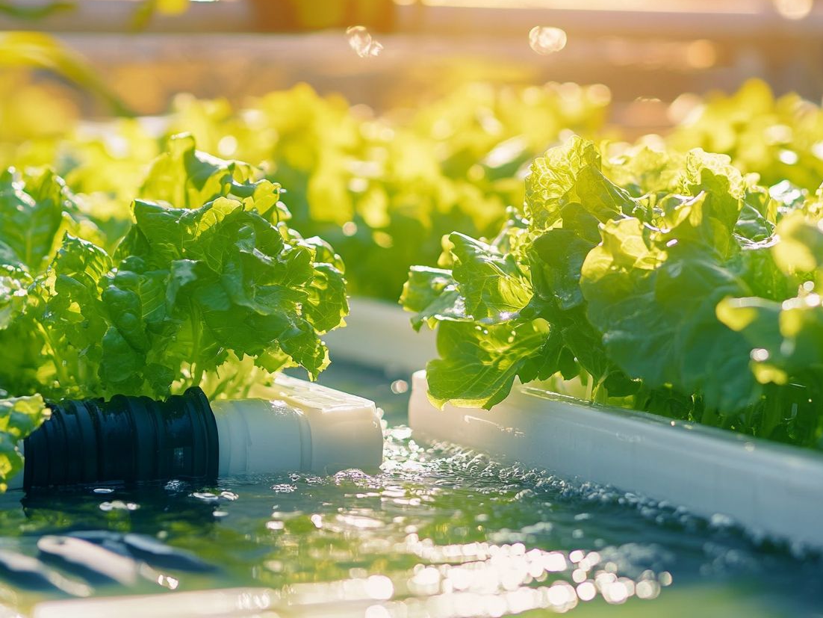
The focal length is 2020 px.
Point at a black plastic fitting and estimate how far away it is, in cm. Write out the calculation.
Location: (123, 442)
Edges: (24, 453), (215, 431)
Span in the image = √((215 − 24)² + (453 − 431)²) = 192 px
Actual span ≈ 12.0 cm
Depth = focal length × actual span / span in the image = 2020 × 12.0 / 192 = 126.2 cm
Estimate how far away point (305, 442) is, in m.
1.314
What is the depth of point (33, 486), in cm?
123.4
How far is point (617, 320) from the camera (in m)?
1.179
